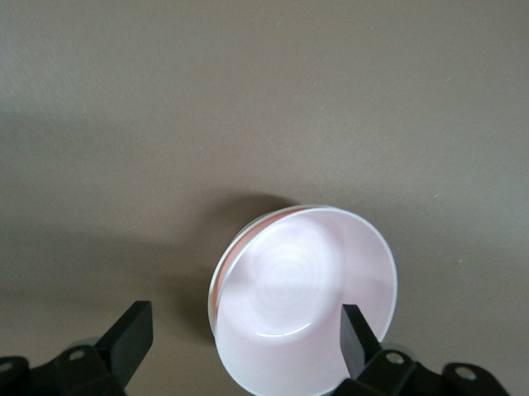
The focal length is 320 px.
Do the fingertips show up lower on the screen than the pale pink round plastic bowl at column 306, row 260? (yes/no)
yes

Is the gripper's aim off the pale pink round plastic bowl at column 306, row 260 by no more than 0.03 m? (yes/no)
no

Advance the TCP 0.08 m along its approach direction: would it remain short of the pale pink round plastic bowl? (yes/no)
no

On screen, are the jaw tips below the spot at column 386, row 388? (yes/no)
no

